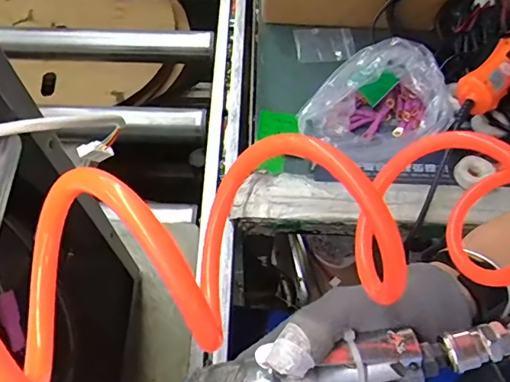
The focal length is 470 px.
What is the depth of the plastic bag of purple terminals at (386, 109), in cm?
54.5
